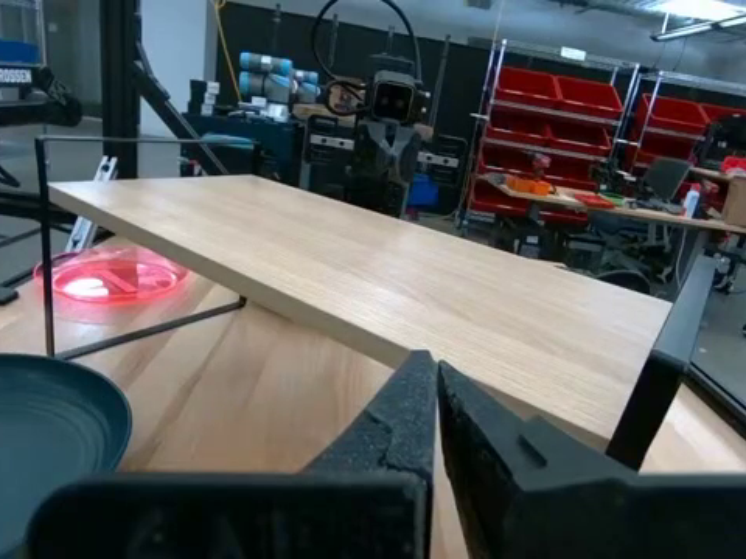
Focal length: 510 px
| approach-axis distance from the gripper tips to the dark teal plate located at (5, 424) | 167 millimetres. |
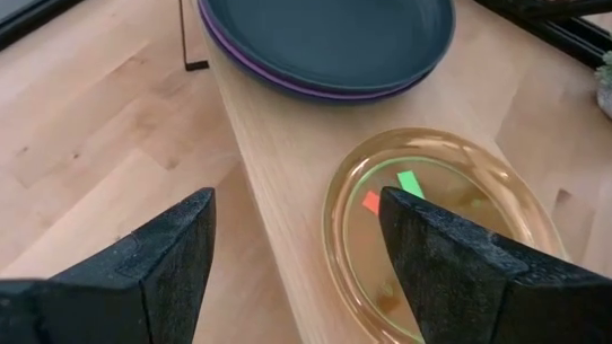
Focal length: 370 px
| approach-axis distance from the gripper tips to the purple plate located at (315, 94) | 145 millimetres. |
